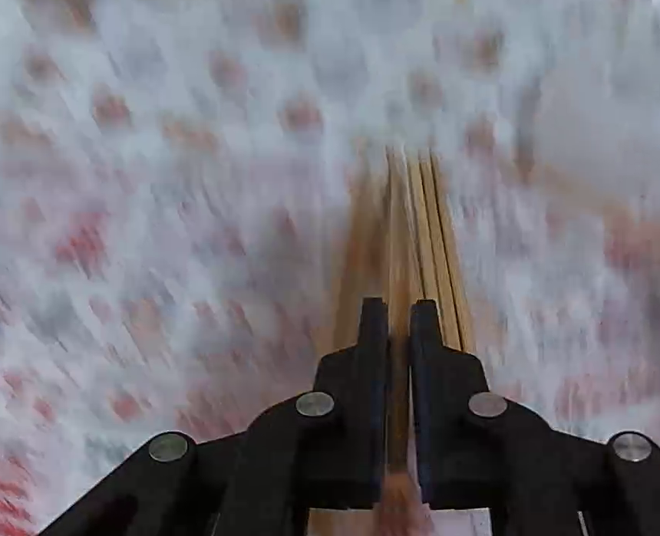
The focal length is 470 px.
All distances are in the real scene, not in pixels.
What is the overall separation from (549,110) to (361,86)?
0.142 m

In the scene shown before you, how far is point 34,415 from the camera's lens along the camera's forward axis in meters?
0.188

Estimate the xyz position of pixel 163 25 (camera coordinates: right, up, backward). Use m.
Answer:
(-0.104, 0.138, -0.241)

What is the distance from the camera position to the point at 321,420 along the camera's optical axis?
8.1 cm

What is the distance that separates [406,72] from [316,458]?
26.5cm

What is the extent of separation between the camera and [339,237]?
27.6 cm

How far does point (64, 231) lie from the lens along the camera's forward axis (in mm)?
266

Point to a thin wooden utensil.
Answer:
(396, 415)

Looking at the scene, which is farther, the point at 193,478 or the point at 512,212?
the point at 512,212

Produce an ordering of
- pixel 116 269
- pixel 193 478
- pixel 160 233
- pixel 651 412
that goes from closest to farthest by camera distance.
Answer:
pixel 193 478
pixel 651 412
pixel 116 269
pixel 160 233

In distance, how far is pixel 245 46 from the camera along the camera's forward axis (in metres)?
0.259

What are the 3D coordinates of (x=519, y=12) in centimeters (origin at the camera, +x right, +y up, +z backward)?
(11.9, 16.0, -24.9)

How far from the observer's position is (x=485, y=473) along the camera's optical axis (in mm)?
71

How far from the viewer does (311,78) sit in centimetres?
28.2

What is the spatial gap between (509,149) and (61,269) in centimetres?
32.5

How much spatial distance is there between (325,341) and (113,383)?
0.348ft

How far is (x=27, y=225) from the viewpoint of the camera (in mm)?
266
